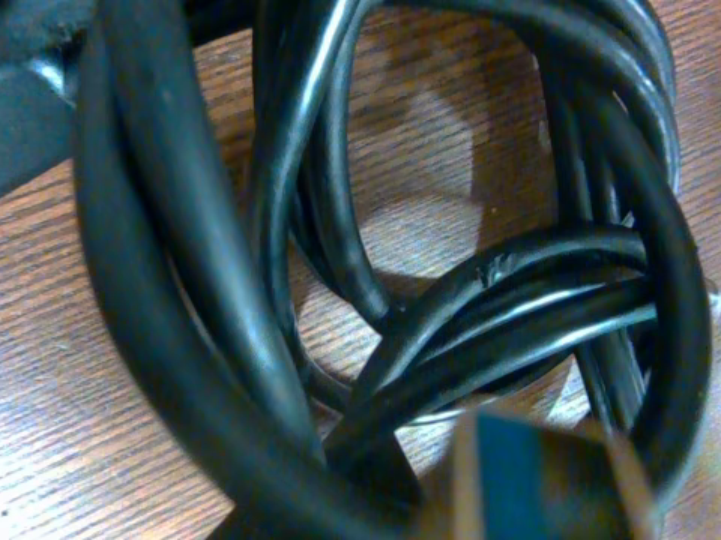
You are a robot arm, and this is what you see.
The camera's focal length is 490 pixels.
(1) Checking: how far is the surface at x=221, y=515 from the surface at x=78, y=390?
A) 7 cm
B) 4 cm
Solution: B
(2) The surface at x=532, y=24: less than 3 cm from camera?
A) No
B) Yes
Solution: A
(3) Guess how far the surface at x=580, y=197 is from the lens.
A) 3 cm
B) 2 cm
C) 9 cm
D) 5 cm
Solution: C
